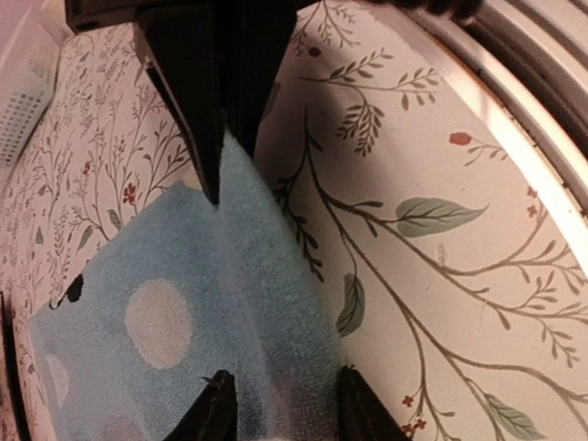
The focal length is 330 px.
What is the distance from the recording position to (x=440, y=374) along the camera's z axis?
9.6 cm

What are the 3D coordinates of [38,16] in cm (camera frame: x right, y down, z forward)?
(-44.0, -35.4, 36.4)

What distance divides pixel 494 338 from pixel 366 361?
4.7cm

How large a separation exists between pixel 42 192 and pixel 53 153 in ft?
0.159

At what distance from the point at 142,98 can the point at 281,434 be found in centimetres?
23.9

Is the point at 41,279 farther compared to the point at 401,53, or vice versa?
the point at 41,279

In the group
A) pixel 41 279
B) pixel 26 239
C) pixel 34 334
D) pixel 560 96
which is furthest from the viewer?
pixel 26 239

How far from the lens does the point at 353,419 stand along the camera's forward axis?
68 mm

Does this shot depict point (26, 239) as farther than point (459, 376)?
Yes

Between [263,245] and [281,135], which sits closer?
[263,245]

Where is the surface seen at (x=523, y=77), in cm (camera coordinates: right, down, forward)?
(10.3, -6.3, 11.1)

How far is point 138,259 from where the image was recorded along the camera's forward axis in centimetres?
15.8

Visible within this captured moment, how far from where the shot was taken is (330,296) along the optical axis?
0.401 feet

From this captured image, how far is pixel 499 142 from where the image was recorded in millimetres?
104

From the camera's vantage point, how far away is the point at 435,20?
135 mm

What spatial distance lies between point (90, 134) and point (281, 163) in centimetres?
22.3

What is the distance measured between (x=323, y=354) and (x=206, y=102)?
90 millimetres

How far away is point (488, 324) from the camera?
0.093 metres

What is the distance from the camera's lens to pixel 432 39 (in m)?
0.135

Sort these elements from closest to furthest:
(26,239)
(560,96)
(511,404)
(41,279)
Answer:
(511,404) → (560,96) → (41,279) → (26,239)

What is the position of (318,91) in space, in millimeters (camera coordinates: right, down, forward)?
(12, -61, 146)

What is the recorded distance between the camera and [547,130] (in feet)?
0.329
